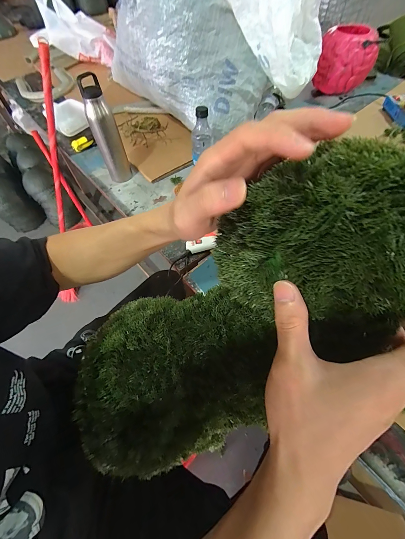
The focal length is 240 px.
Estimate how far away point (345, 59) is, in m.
0.79
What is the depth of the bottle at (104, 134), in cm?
61.2
